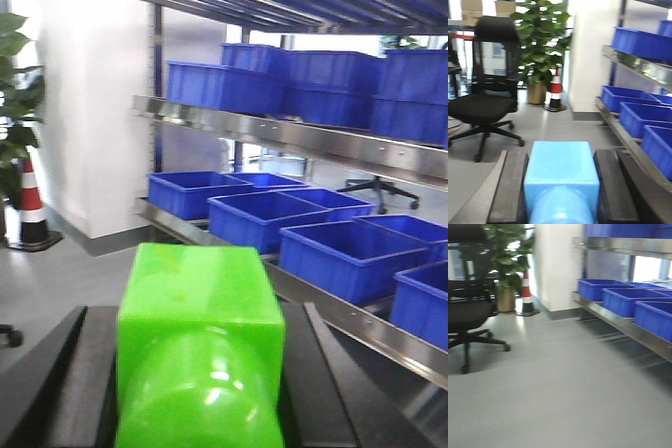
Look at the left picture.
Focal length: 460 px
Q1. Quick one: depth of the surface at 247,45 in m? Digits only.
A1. 2.14

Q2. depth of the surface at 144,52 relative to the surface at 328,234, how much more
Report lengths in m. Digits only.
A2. 0.39

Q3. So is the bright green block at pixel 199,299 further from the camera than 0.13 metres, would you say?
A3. No

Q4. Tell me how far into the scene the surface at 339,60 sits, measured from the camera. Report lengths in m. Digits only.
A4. 1.91

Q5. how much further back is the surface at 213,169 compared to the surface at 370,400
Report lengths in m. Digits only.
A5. 2.68

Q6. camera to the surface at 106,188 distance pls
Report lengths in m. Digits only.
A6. 2.37

